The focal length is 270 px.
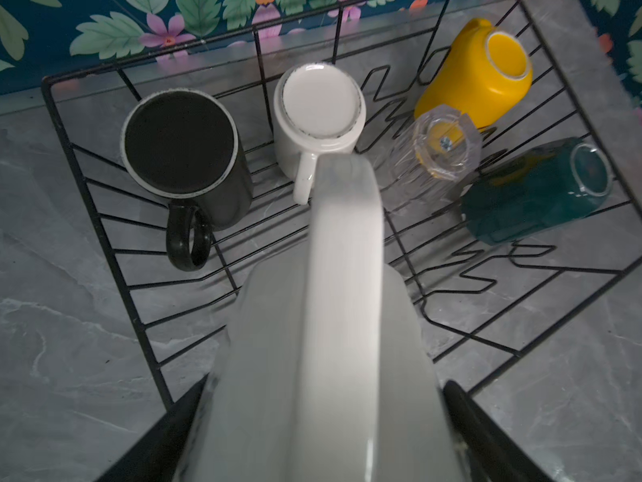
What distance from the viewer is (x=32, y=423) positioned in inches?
9.99

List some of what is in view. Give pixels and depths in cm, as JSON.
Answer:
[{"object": "pale mug", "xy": [334, 292], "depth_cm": 5.2}]

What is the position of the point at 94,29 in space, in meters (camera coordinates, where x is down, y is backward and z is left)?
(-0.210, -0.294, 0.239)

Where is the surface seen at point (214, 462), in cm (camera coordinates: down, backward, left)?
(4.2, -5.5, 2.2)

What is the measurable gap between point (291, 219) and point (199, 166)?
135 millimetres

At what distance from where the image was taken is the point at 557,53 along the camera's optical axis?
16.81 inches

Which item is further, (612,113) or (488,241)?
(612,113)

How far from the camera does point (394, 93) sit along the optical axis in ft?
1.19

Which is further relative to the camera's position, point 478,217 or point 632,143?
point 632,143

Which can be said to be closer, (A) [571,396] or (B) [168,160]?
(B) [168,160]

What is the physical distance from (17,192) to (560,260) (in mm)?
656

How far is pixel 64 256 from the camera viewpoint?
280 mm

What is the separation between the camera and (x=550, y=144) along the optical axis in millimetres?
238

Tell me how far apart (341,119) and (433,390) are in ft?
0.69

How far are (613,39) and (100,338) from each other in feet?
2.96

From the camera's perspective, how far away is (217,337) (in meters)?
0.29

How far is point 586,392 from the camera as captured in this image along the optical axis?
339mm

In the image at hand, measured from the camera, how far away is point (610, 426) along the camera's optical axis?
0.34 metres
